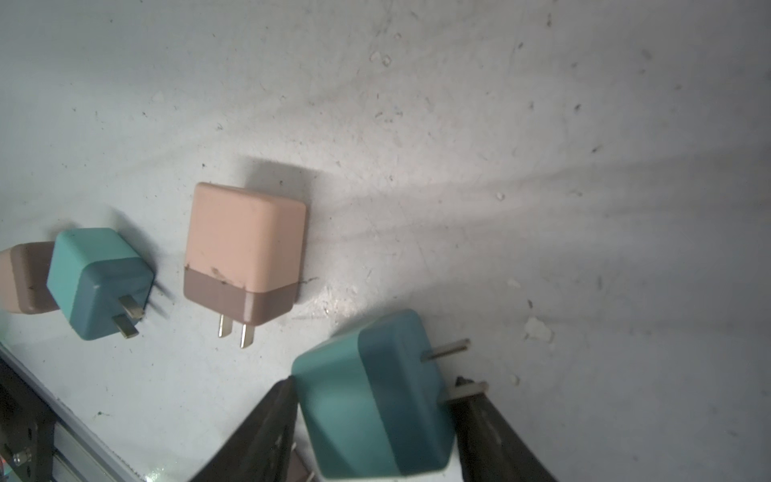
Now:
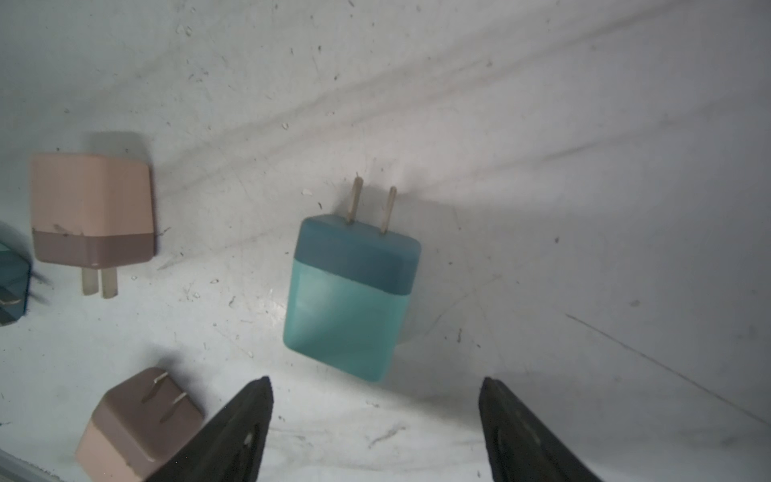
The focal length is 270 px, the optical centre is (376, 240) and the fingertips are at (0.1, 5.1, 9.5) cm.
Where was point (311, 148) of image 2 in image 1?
[532, 231]
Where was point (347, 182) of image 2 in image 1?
[581, 286]
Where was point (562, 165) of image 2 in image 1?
out of view
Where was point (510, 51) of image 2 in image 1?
out of view
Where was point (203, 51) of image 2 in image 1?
[402, 87]
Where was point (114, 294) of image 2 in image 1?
[250, 343]
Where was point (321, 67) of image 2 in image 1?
[574, 133]
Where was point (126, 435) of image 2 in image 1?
out of view
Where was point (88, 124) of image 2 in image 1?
[241, 146]
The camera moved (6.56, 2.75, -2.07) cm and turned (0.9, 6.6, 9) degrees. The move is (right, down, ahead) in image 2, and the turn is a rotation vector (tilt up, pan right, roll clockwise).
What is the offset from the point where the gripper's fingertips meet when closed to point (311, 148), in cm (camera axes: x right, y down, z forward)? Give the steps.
In image 1: (532, 231)
Lens distortion: small
Corrected for the turn = (532, 231) rotated by (-0.9, -6.6, -9) degrees = (490, 215)
Shift in x = 490 - 311 = 179 px
Pixels from centre = 490 - 376 = 114 px
Depth = (focal length · move right - pixels from centre · move ahead) / shift = (270 · 6.56 - 114 · (-2.07)) / 179 = (1771.2 - (-235.98)) / 179 = 2007.18 / 179 = 11.2 cm
Right of the camera ≈ -2.7 cm
Down from the camera ≈ -3.6 cm
From the fingertips = (right, down, depth) - fingertips = (-2.7, -3.6, 11.2) - (0.1, 5.1, 9.5) = (-2.8, -8.7, 1.7) cm
Would closing now pinch that exact spot? no
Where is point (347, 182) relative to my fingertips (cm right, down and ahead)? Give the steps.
In image 1: (581, 286)
Lens distortion: small
Corrected for the turn = (581, 286) rotated by (-0.9, -6.6, -9) degrees = (541, 259)
Shift in x = 541 - 347 = 194 px
Pixels from centre = 541 - 376 = 165 px
Depth = (focal length · move right - pixels from centre · move ahead) / shift = (270 · 6.56 - 165 · (-2.07)) / 194 = (1771.2 - (-341.55)) / 194 = 2112.75 / 194 = 10.9 cm
Right of the camera = (x - centre x) · depth / focal length = (347 - 376) · 10.9 / 270 = -1.2 cm
Down from the camera = (y - centre y) · depth / focal length = (182 - 240) · 10.9 / 270 = -2.3 cm
From the fingertips = (right, down, depth) - fingertips = (-1.2, -2.3, 10.9) - (0.1, 5.1, 9.5) = (-1.3, -7.4, 1.4) cm
Would closing now pinch that exact spot? no
